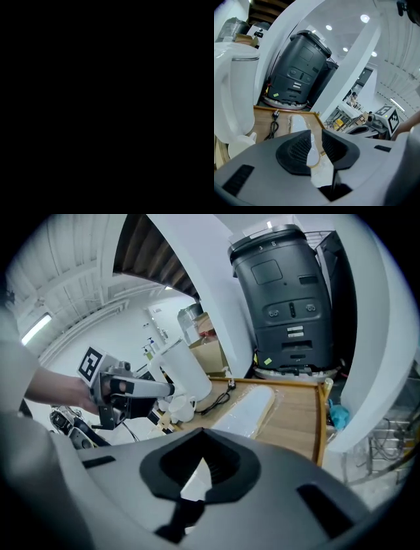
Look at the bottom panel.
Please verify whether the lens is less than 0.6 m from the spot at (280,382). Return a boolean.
true

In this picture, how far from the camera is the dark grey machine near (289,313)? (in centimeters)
The dark grey machine near (289,313) sits about 40.5 cm away.

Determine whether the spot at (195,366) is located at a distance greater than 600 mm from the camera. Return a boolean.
false

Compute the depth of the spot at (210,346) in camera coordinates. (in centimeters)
About 79.3 cm from the camera.

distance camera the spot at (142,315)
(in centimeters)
237.0 cm or so.

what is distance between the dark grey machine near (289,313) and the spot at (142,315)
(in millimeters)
That's roughly 3523 mm.

